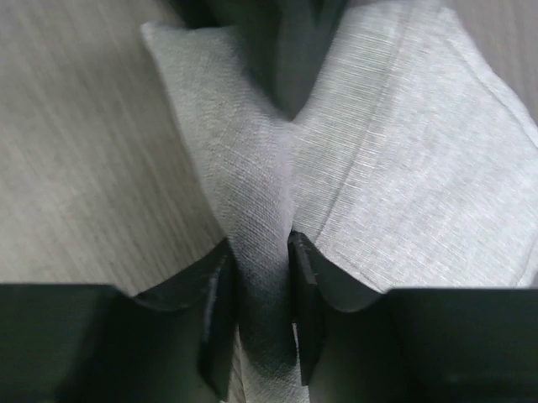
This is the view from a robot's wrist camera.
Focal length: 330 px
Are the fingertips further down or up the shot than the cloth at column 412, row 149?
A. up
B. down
B
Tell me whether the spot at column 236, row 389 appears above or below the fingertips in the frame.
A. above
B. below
B
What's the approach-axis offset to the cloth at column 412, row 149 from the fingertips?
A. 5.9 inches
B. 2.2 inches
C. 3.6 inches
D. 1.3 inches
B
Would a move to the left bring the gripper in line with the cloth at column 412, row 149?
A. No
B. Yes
A
